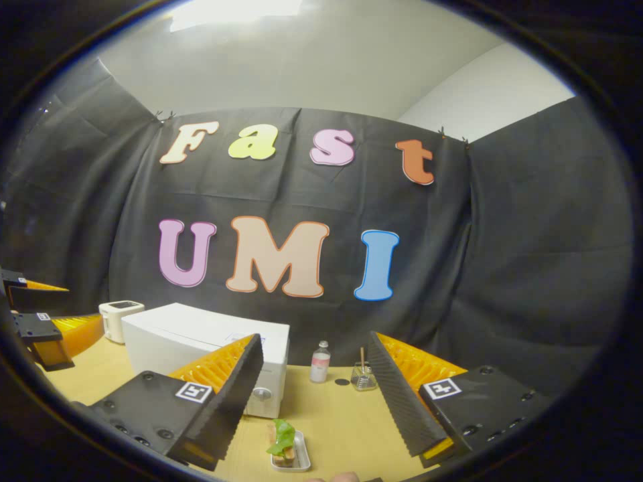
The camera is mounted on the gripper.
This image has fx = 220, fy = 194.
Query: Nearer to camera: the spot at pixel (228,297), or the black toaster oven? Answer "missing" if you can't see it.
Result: missing
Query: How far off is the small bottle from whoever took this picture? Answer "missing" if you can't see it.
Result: 0.632 metres.
